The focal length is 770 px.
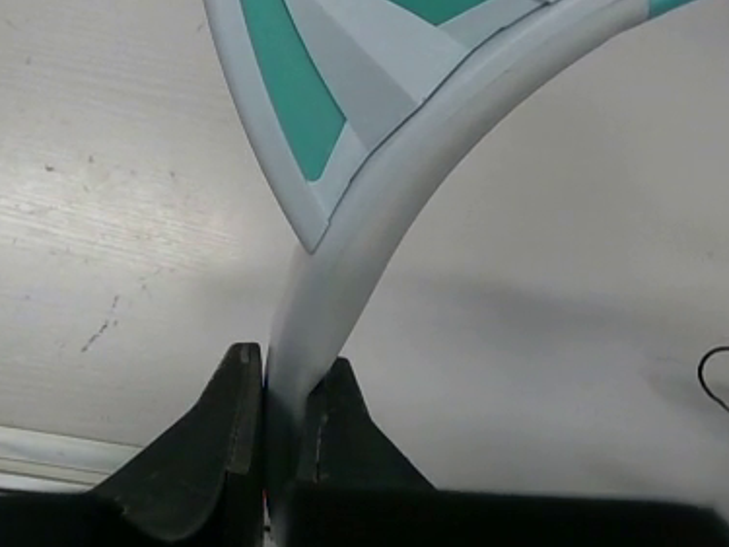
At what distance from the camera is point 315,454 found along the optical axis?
0.091 meters

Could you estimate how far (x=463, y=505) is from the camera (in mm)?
35

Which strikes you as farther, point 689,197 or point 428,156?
point 689,197

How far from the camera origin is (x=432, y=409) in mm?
512

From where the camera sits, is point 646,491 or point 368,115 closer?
point 368,115

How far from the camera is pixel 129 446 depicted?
46.9 centimetres

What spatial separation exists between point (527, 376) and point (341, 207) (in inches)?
17.21

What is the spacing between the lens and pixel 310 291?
11.9 centimetres

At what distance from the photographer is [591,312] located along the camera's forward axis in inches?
21.25

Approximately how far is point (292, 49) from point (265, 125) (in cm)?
1.1

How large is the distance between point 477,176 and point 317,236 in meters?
0.422

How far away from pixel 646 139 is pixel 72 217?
1.300 feet

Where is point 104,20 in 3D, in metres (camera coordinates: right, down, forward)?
(-0.165, -0.160, 0.474)

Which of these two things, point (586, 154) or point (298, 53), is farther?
point (586, 154)

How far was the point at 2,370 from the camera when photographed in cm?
45.4

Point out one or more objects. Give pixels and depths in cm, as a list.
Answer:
- table (63, 197): 46.5 cm

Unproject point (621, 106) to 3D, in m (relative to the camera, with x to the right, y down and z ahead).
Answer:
(0.181, -0.118, 0.550)

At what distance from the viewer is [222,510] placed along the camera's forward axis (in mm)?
70
